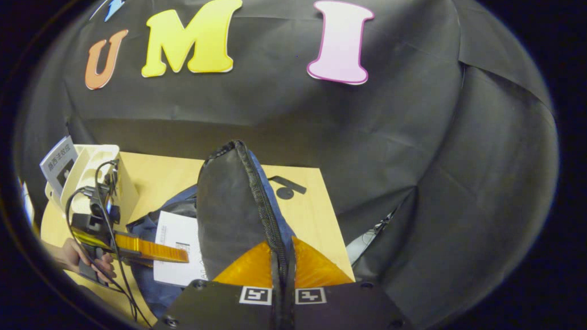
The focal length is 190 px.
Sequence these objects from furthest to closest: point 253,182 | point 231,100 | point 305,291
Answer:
1. point 231,100
2. point 253,182
3. point 305,291

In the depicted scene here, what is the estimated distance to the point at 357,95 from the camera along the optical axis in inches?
19.28

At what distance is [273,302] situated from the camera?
0.188 feet

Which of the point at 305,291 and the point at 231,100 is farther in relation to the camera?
the point at 231,100

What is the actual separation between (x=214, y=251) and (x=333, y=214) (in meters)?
0.440

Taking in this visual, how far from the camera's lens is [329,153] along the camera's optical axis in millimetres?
650

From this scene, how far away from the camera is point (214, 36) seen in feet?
1.260

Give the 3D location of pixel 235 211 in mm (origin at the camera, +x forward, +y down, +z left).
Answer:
(148, 45, 49)

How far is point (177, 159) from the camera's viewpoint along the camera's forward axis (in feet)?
2.161

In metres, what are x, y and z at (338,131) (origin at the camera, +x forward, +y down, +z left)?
(0.576, -0.123, -0.144)

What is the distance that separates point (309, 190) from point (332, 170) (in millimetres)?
144

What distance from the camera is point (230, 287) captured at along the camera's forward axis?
0.064 metres

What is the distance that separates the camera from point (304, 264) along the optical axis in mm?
97

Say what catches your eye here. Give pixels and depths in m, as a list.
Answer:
- wooden worktop (313, 207): 0.554 m
- pale bookshelf (126, 187): 0.366 m

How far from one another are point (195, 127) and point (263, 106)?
25.5 centimetres

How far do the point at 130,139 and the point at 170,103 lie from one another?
32.1cm

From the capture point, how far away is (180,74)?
0.455 meters

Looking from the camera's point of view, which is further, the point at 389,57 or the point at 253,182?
the point at 389,57
